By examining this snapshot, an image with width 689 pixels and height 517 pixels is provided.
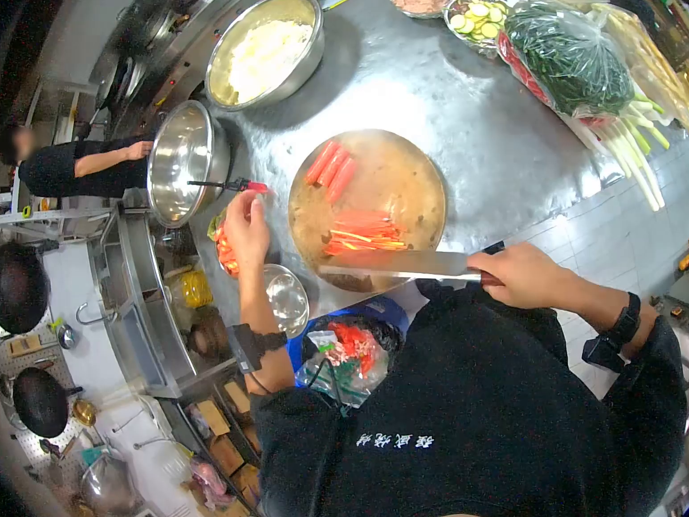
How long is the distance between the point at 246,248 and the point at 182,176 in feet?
1.972

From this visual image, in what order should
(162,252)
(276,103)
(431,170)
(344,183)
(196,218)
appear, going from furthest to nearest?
(162,252) > (196,218) > (276,103) > (344,183) > (431,170)

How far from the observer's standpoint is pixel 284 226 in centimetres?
67.1

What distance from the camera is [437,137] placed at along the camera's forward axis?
0.503m

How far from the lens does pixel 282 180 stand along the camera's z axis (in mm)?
654

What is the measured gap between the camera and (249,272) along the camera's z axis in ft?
1.279

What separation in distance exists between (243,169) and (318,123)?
0.823 feet

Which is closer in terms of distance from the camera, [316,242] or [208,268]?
[316,242]

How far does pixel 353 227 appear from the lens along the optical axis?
54.9cm

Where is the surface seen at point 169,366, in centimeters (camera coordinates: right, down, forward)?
(-90.8, 56.1, 111.7)

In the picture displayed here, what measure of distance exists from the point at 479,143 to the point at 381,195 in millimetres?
231

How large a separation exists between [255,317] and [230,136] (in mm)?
582

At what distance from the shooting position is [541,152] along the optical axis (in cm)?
41.7

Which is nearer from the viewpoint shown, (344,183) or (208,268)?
(344,183)

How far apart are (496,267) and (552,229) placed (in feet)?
3.450

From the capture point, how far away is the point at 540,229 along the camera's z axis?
1.012m

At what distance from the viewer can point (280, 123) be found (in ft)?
2.077

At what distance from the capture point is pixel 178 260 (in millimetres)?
1553

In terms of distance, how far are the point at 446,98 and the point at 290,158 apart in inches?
15.51

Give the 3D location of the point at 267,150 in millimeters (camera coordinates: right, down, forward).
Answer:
(-207, -284, 663)

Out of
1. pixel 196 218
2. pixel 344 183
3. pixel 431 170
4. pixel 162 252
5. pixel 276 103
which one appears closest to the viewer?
pixel 431 170

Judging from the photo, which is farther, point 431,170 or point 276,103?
point 276,103

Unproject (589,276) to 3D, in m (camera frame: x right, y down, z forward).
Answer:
(1.138, 0.096, 0.888)
